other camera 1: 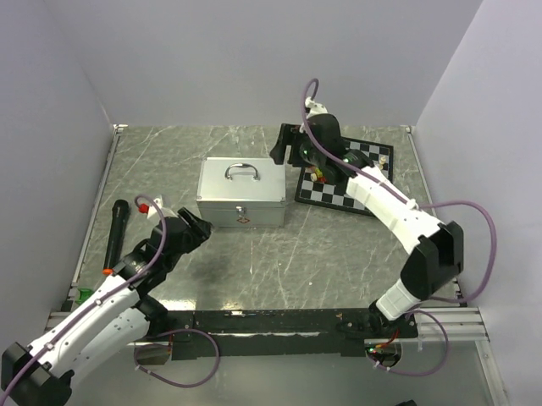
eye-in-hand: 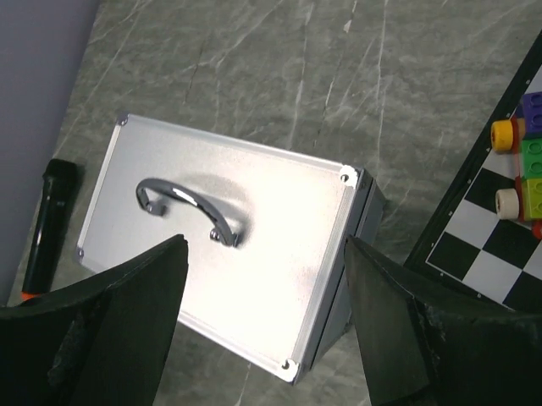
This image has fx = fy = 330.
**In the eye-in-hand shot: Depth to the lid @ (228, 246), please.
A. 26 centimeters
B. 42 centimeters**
A

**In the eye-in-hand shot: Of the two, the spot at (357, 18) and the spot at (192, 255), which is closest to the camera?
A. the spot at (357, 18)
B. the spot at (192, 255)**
B

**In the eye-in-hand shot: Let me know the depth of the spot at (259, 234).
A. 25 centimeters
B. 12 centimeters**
A

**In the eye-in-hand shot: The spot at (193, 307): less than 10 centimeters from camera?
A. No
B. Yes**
A

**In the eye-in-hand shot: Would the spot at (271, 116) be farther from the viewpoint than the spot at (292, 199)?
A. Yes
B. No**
A

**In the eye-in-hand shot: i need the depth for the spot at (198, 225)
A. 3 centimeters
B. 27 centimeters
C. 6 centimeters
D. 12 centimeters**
B

